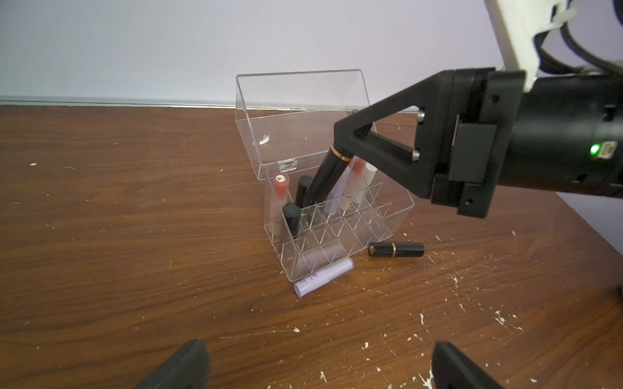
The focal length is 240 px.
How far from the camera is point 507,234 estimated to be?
0.429m

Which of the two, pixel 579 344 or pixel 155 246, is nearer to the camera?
pixel 155 246

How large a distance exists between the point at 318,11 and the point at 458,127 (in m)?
0.462

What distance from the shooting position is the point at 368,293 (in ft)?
0.991

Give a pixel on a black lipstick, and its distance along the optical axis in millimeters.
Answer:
(326, 180), 218 millimeters

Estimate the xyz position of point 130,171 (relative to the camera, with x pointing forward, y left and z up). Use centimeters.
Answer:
(35.6, 26.2, 3.0)

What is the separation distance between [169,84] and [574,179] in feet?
1.921

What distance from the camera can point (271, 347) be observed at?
0.245 meters

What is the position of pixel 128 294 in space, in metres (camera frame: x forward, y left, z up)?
(0.252, 0.193, -0.100)

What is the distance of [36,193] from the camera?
1.009 feet

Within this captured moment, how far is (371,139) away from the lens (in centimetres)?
18.1

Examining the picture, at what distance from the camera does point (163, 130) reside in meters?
0.424

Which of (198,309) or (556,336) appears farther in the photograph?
(556,336)

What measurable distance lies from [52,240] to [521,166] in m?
0.433

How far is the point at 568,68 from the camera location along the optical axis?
4.87 inches

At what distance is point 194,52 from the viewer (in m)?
0.465

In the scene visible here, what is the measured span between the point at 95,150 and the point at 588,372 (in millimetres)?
743

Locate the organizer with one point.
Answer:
(381, 215)

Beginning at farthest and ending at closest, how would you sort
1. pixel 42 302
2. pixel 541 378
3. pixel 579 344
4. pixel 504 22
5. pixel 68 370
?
pixel 579 344
pixel 541 378
pixel 42 302
pixel 68 370
pixel 504 22
